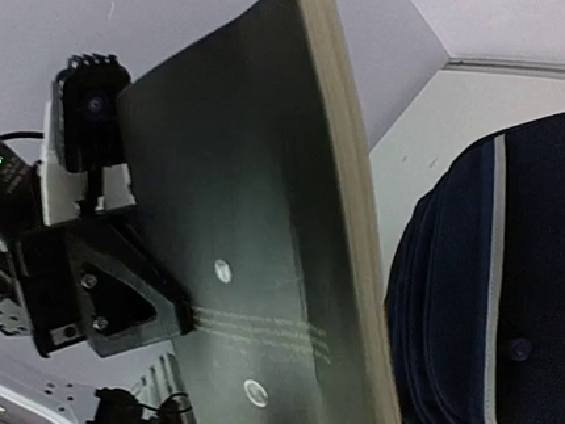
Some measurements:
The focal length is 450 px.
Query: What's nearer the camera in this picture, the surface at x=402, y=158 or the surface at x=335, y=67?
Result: the surface at x=335, y=67
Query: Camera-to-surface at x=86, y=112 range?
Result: about 195 millimetres
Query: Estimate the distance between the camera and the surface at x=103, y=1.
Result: about 563 millimetres
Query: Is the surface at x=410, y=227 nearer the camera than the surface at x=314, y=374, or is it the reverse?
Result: the surface at x=314, y=374
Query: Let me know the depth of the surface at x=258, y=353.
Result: about 136 millimetres
